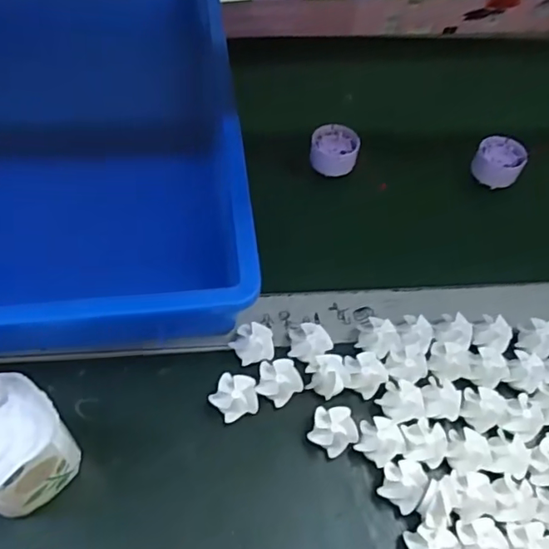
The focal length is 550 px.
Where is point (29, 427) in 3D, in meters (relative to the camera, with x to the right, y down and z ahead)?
(-0.152, 0.095, 0.343)

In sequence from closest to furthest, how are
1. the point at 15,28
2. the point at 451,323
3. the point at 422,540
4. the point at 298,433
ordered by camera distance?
the point at 422,540 → the point at 298,433 → the point at 451,323 → the point at 15,28

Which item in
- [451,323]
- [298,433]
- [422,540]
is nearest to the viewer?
[422,540]

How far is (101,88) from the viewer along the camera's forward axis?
2.471 feet

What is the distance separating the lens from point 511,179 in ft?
1.812

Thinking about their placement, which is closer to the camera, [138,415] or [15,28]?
[138,415]

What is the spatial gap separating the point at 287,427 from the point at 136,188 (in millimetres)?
472

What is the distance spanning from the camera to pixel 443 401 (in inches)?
15.97

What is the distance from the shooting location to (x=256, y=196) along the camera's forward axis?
1087mm

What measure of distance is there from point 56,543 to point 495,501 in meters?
0.289

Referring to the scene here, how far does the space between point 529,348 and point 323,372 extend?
171mm

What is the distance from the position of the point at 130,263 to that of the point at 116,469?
0.410 meters

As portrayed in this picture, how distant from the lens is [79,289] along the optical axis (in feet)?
2.372

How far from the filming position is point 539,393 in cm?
41.8

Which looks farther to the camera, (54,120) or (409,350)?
(54,120)

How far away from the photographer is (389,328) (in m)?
0.435

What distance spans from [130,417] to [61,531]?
8.4 centimetres

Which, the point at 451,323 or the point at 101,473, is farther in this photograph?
the point at 451,323

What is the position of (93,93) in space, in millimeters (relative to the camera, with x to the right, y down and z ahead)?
(-245, -245, 749)

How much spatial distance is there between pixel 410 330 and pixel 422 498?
12.7cm

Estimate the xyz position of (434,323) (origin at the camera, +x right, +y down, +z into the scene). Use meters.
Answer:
(0.131, 0.040, 0.453)

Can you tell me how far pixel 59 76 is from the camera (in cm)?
73.0

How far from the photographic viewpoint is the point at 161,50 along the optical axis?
77.6cm
